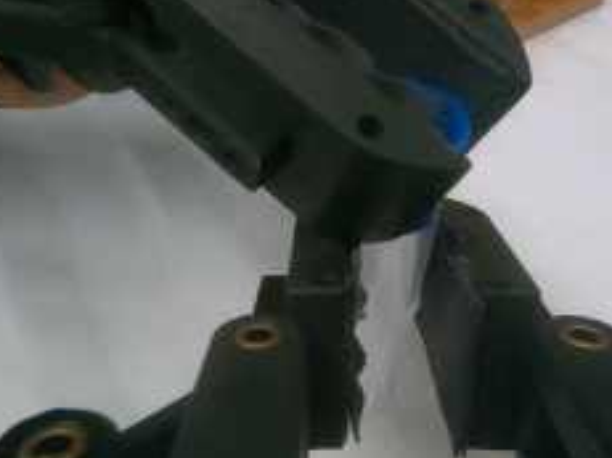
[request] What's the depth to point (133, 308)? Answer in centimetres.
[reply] Approximately 24.1 centimetres.
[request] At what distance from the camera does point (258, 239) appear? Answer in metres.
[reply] Roughly 0.255 metres from the viewpoint.
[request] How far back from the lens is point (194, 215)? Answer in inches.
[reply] Roughly 10.5 inches from the viewpoint.
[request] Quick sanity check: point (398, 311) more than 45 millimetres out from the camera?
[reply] yes
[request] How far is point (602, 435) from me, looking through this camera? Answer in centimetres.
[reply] Point (602, 435) sits about 5.4 centimetres away.
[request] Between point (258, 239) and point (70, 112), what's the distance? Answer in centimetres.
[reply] That's roughly 13.5 centimetres.
